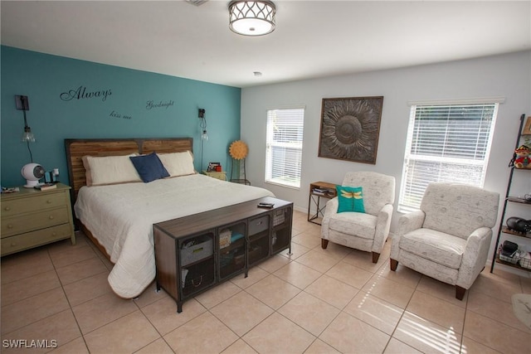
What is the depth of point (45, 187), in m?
2.902
